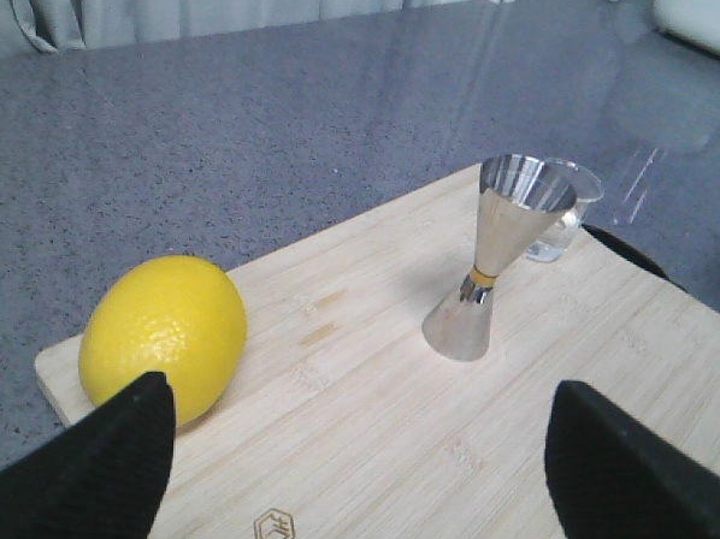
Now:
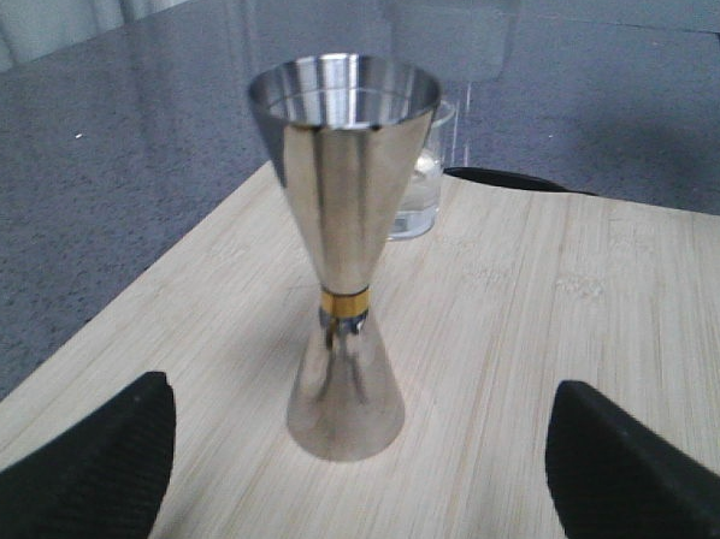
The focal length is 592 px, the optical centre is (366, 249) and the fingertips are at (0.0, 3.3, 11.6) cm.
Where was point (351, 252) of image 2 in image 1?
[496, 255]
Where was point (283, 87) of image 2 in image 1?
[500, 164]
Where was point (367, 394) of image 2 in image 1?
[473, 330]
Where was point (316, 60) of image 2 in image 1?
[522, 157]
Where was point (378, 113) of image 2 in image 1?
[539, 200]
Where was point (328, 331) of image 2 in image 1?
[466, 288]
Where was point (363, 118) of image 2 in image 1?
[528, 202]
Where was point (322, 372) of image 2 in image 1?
[454, 307]
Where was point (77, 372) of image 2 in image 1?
[325, 249]
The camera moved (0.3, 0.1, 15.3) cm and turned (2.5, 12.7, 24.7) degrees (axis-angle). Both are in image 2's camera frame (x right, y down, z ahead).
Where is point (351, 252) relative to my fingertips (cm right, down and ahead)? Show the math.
Same point in image 1: (496, 255)
Lens distortion: small, but the point shifts too little to triangulate reliably
Estimated depth ≈ 15.3 cm
Right of the camera = (x - centre x) · depth / focal length = (351 - 366) · 15.3 / 592 = -0.4 cm
Down from the camera = (y - centre y) · depth / focal length = (252 - 249) · 15.3 / 592 = 0.1 cm
Offset = (right, down, depth) - fingertips = (-0.4, 0.1, 15.3) - (0.0, 3.3, 11.6) = (-0.4, -3.2, 3.7) cm
Between the fingers? no
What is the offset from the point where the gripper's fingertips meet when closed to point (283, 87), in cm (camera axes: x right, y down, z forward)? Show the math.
Same point in image 1: (500, 164)
Lens distortion: small
Corrected for the turn = (500, 164) rotated by (-2.5, -12.7, -24.7) degrees = (329, 171)
Shift in y = 171 - 87 = 84 px
Pixels from centre = 171 - 249 = -78 px
Depth = (focal length · move down - pixels from centre · move ahead) / shift = (592 · 0.1 - (-78) · 15.3) / 84 = (59.2 - (-1193.4)) / 84 = 1252.6 / 84 = 14.9 cm
Right of the camera = (x - centre x) · depth / focal length = (283 - 366) · 14.9 / 592 = -2.1 cm
Down from the camera = (y - centre y) · depth / focal length = (87 - 249) · 14.9 / 592 = -4.1 cm
Offset = (right, down, depth) - fingertips = (-2.1, -4.1, 14.9) - (0.0, 3.3, 11.6) = (-2.1, -7.4, 3.3) cm
Between the fingers? no
